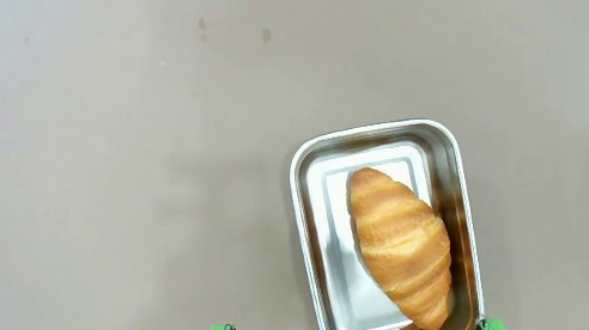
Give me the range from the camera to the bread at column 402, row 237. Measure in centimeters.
The bread at column 402, row 237 sits about 32.0 centimeters away.

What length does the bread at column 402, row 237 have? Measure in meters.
Somewhere around 0.128 meters.

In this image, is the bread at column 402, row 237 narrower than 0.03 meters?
no

